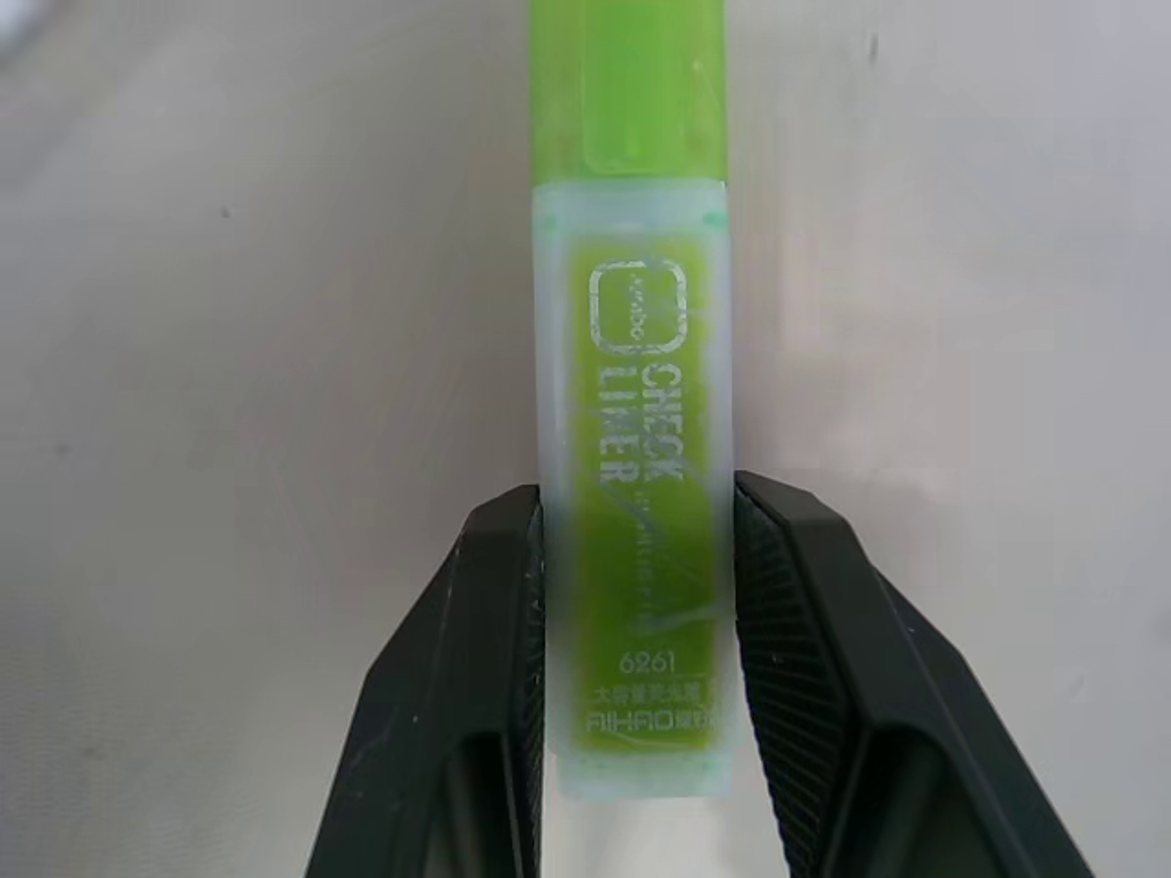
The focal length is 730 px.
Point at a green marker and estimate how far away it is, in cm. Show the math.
Position in the image: (635, 419)
Edge pixels: (538, 400), (730, 395)
Size in the image = √((730 - 538)² + (400 - 395)²) = 192 px
Real size ≈ 2.2 cm
Distance from the camera = focal length · real size / size in the image = 730 · 2.2 / 192 = 8.4 cm
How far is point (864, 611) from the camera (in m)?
0.064
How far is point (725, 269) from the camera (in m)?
0.080
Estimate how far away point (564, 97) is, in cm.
7.7
